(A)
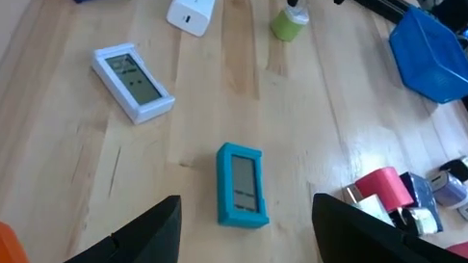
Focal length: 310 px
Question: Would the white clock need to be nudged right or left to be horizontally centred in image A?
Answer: right

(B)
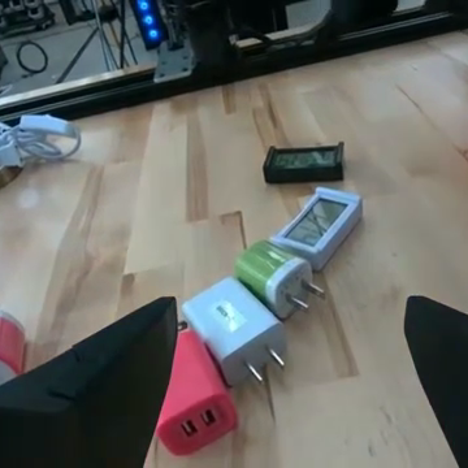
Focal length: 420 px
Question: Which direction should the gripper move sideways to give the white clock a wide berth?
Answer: left

